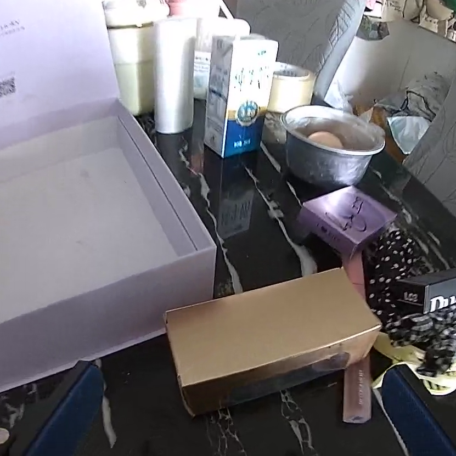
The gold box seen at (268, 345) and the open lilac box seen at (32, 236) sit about 20.3 centimetres from each other.
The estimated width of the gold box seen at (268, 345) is 5.2 centimetres.
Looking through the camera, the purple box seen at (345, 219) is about 23.4 centimetres away.
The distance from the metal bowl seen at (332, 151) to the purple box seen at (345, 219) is 6.5 centimetres.
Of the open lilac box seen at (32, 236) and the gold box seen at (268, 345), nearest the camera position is the gold box.
